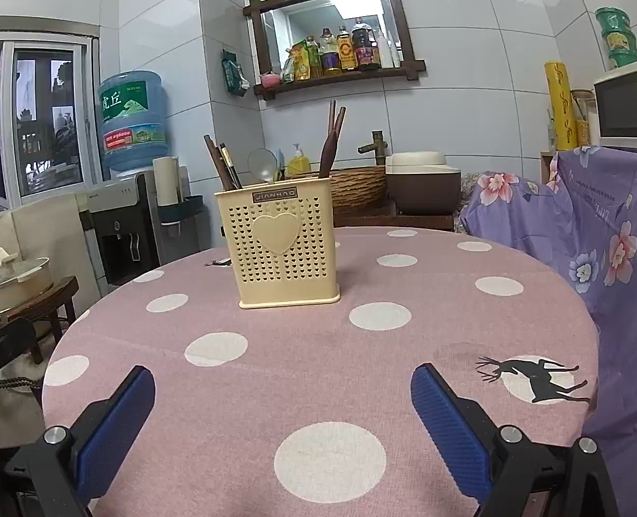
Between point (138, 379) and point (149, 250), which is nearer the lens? Point (138, 379)
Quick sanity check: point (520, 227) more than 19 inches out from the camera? Yes
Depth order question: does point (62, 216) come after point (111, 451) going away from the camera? Yes
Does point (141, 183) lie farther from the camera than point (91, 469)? Yes
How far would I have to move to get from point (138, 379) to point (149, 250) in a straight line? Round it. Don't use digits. Forty-two inches
